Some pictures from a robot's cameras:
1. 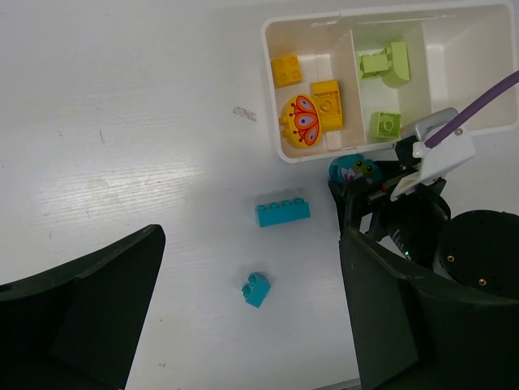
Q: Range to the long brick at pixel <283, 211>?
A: 38.4 cm
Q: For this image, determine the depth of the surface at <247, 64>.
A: 39.6 cm
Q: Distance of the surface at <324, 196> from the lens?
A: 42.2 cm
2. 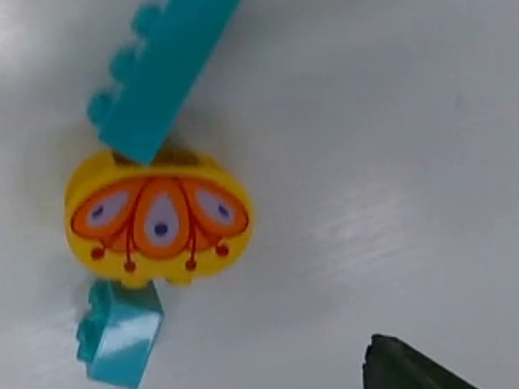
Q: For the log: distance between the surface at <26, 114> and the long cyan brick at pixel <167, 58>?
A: 5.7 cm
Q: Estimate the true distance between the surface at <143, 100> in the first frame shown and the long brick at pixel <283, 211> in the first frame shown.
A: 21.4 cm
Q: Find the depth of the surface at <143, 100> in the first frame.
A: 38.0 cm
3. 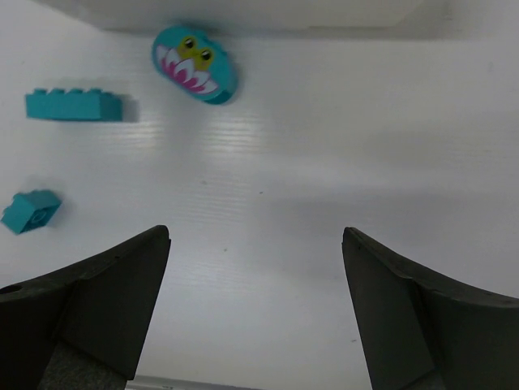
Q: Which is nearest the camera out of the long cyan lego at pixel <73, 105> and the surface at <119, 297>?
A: The surface at <119, 297>
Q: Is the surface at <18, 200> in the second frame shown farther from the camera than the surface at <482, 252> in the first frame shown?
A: Yes
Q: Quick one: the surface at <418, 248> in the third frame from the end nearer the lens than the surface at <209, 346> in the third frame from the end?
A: Yes
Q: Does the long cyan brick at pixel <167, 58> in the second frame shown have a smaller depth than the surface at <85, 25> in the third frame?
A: Yes
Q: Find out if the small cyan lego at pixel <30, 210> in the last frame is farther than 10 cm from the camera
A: Yes
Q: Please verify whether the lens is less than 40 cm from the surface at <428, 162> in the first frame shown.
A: Yes
